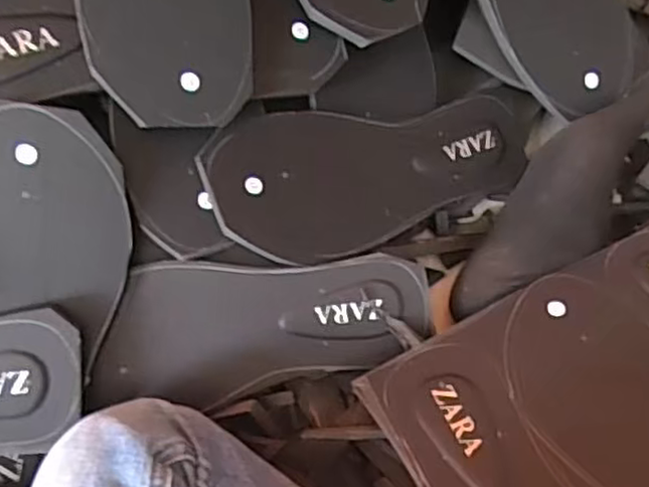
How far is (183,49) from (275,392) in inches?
9.18

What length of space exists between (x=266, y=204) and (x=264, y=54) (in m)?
0.10

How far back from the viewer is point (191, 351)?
0.45 m

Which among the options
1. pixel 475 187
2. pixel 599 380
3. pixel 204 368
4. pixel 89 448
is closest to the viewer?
pixel 89 448

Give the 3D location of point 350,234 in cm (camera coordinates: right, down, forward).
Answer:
(1.8, -0.6, 47.0)

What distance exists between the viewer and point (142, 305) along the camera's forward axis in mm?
442

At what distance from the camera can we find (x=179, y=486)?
1.167 feet

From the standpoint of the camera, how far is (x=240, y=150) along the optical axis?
448mm

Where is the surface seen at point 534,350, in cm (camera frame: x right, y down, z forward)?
(13.1, 6.7, 41.8)

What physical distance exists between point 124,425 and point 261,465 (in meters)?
0.09

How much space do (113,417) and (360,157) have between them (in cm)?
23.5

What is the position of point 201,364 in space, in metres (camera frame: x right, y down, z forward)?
(-0.080, 0.079, 0.450)

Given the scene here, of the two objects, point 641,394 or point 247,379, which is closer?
point 641,394

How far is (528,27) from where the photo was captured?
522 mm

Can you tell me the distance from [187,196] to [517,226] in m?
0.23

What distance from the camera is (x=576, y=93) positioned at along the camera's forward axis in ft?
1.70

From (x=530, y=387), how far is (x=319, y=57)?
25.8 cm

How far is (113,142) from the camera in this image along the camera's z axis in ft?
1.42

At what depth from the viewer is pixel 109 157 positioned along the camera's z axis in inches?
16.41

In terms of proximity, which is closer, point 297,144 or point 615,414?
point 615,414

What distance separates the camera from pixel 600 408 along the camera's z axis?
0.39 m

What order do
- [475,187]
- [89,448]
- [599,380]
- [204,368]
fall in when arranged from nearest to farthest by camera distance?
[89,448] → [599,380] → [204,368] → [475,187]

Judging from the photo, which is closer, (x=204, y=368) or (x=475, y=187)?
(x=204, y=368)
